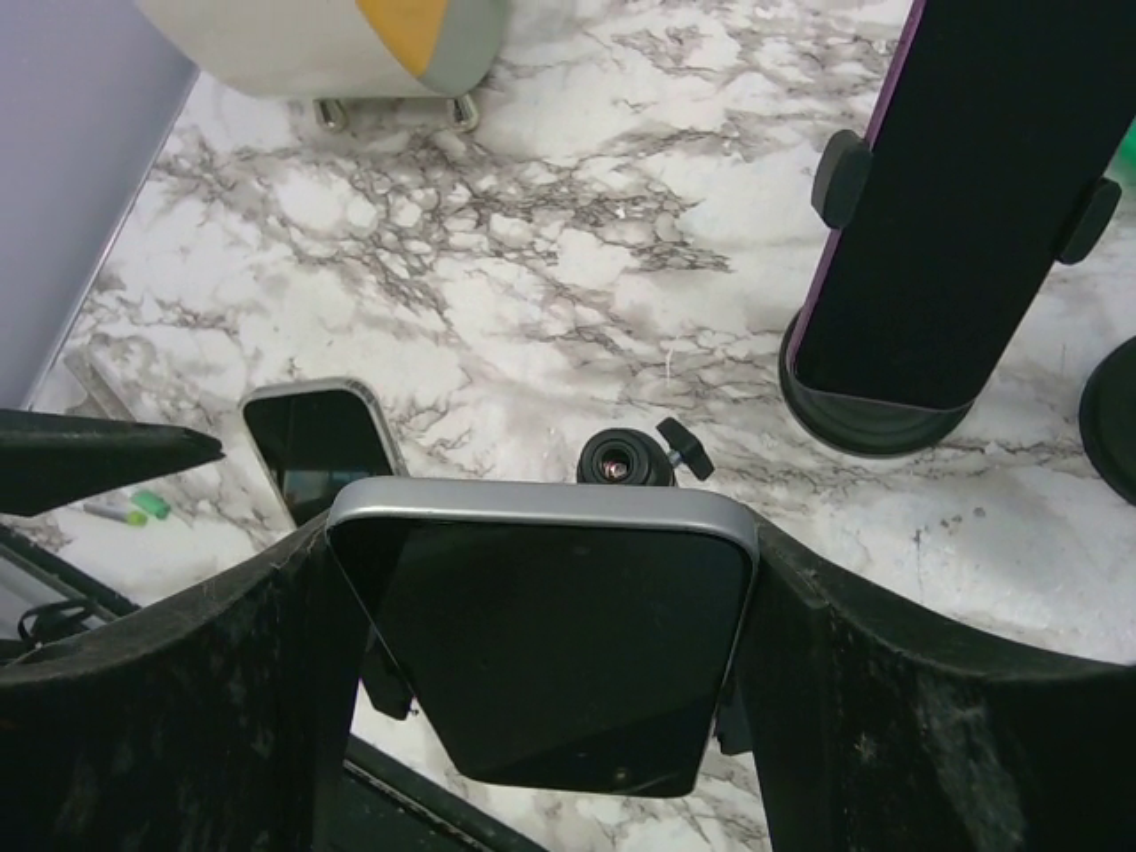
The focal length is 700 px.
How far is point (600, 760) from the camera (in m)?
0.181
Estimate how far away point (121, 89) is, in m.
0.651
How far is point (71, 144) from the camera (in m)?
0.629
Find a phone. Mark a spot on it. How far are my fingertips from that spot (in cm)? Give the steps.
Where the fingertips would meet: pixel (546, 522), depth ≈ 14.9 cm
Phone: pixel (533, 657), depth ≈ 14.0 cm
Forward = object depth - fingertip depth = 14.0 - 14.9 = -0.9 cm
Right of the fingertips ≈ -0.2 cm
Down from the fingertips ≈ 2.6 cm
Distance = √(forward² + right² + down²) = √((-0.9)² + (-0.2)² + 2.6²) = 2.8 cm
